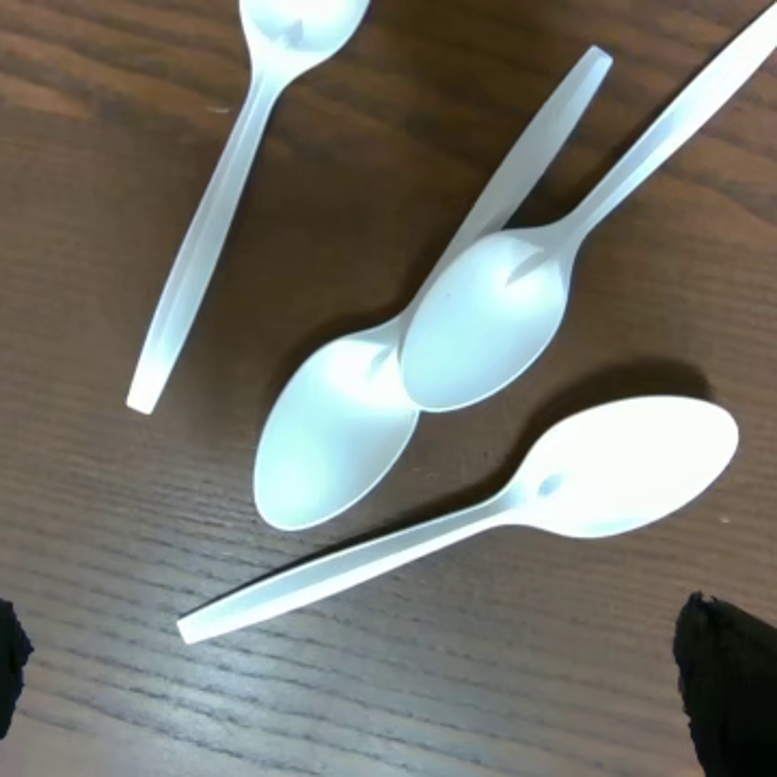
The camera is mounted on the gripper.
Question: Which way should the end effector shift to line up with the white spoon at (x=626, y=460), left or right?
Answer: Right!

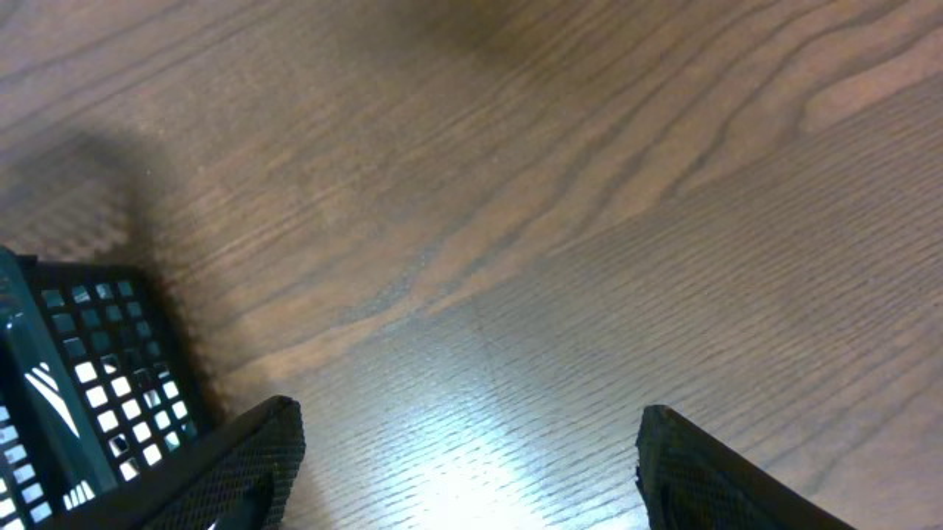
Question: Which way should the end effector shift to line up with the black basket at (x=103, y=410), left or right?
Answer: Left!

